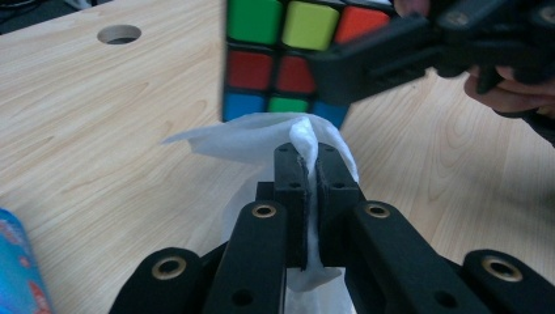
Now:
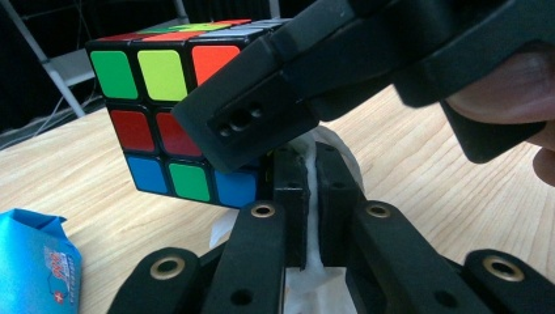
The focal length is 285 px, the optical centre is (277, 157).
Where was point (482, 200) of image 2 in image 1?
[390, 146]
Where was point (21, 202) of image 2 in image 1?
out of view
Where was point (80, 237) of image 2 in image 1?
[6, 202]
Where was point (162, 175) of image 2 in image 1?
moved
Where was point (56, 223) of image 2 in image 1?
out of view
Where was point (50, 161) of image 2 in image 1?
out of view
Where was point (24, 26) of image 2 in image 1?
out of view
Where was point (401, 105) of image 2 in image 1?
hidden
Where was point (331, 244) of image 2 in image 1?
on the gripper
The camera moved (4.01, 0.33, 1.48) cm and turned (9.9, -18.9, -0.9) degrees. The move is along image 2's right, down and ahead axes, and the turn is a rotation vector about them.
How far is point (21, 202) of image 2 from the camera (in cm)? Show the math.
Same point in image 1: out of view, so can't triangulate
Depth by eye ≈ 26.8 cm
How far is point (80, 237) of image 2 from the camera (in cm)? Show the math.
Same point in image 1: (6, 202)
Lens distortion: small
Without the rotation = (6, 202) rotated by (-9.9, 18.9, 0.9) degrees = (139, 237)
Disparity in x = 139 − 80 = 59 px
Pixels from centre = 139 − 277 = -138 px
Depth = (focal length × move right − pixels from centre × move ahead) ÷ disparity = (285 × 4.01 − (-138) × 1.48) ÷ 59 = (1142.85 − (-204.24)) ÷ 59 = 1347.09 ÷ 59 = 22.8 cm
